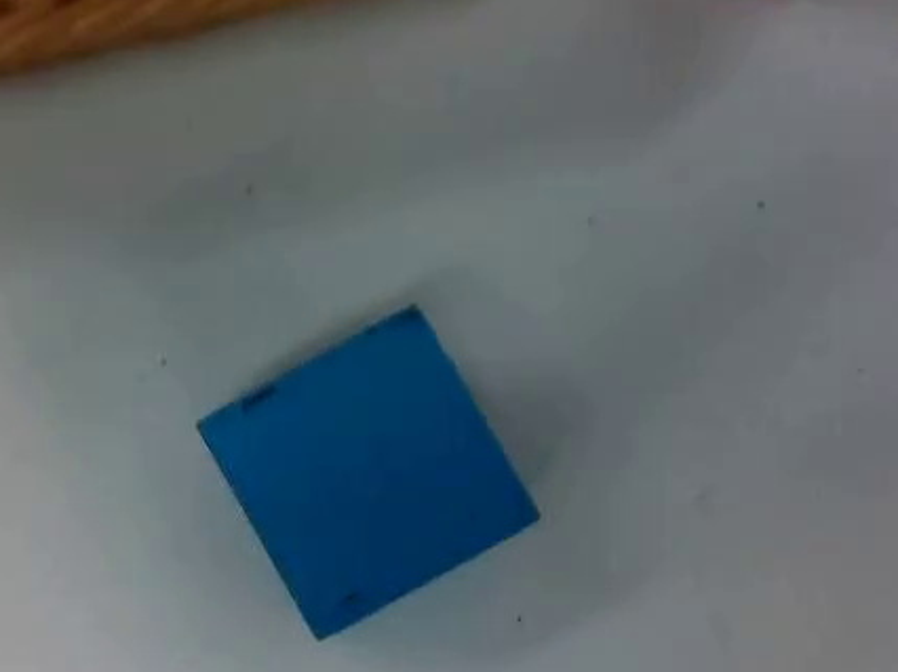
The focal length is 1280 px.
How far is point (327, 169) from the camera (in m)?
0.301
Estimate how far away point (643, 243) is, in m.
0.300
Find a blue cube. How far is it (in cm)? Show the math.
Pixel: (369, 475)
Edge pixels: (258, 532), (477, 409)
Apparent span = √((477 − 258)² + (532 − 409)²) = 251 px
True span ≈ 4.8 cm
Depth = focal length × true span / apparent span = 1280 × 4.8 / 251 = 24.5 cm
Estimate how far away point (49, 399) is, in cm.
29.3
